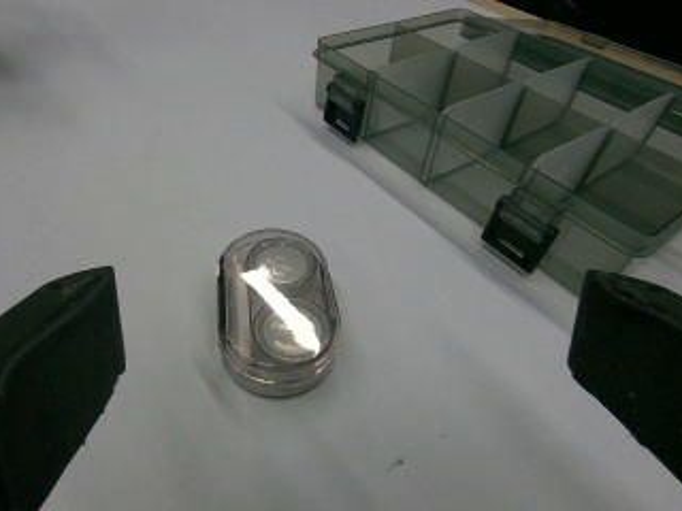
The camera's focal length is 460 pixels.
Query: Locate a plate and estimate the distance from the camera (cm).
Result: not in the image
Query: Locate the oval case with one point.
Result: (x=278, y=311)
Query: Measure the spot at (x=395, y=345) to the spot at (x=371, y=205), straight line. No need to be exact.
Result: around 8 cm
